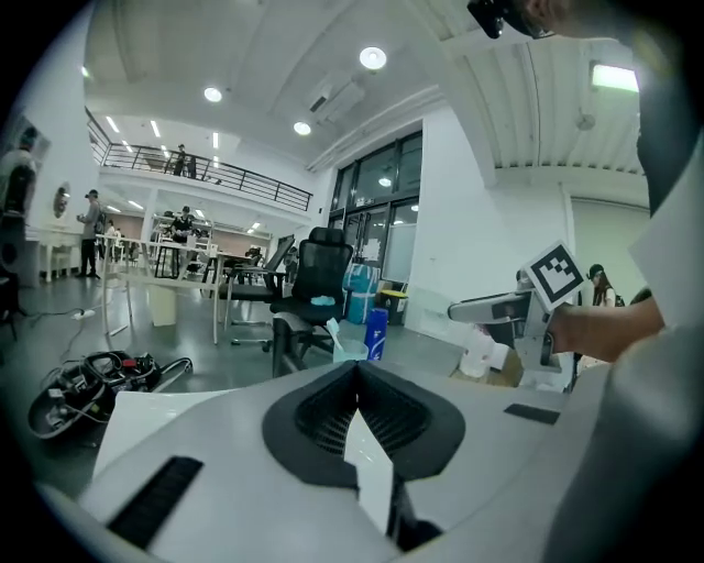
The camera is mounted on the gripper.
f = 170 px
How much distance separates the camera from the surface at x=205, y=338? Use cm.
The depth is 109.4 cm.
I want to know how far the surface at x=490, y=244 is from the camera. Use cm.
Estimated at 188.9 cm.
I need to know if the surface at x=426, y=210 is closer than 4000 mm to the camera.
Yes.
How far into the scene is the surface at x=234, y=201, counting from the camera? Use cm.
Close to 386.6 cm.
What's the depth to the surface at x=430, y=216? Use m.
Maybe 2.575 m.
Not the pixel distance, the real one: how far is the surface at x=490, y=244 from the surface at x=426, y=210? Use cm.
I get 121.2 cm.
